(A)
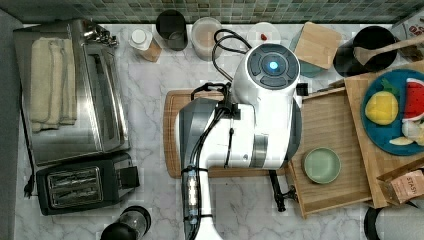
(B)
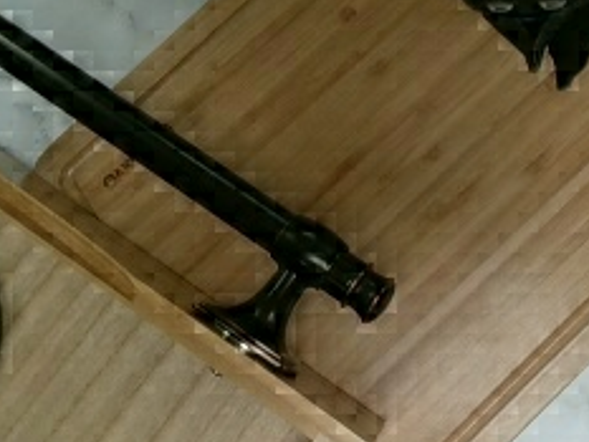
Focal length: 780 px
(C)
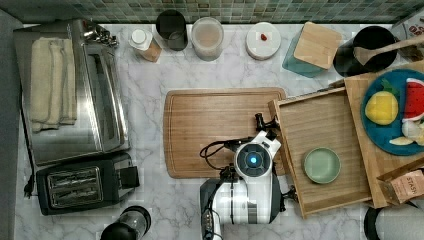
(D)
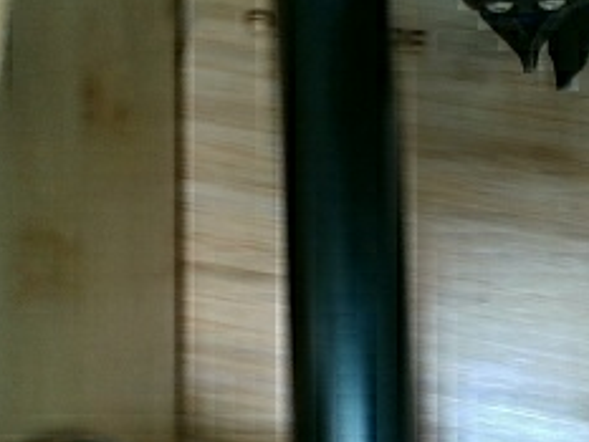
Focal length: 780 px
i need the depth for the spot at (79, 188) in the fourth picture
Estimated at 6.0 in.
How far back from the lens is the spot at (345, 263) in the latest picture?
The spot at (345, 263) in the latest picture sits about 5.0 in away.
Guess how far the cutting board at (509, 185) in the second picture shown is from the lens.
Roughly 16.5 in.
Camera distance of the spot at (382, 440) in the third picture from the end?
About 16.2 in.
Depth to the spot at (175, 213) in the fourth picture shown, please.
Looks like 8.0 in.
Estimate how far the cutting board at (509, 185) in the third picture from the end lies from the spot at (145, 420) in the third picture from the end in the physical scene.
Straight line: 9.0 in.
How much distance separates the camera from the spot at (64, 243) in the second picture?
14.5 in or so.
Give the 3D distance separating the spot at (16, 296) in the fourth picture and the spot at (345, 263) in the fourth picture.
Estimated: 2.0 in.
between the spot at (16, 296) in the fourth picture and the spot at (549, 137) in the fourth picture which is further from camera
The spot at (549, 137) in the fourth picture is deeper.
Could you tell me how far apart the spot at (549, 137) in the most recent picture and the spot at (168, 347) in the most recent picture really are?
4.3 in
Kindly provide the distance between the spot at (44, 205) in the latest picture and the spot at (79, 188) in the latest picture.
Best guess: 0.6 in.
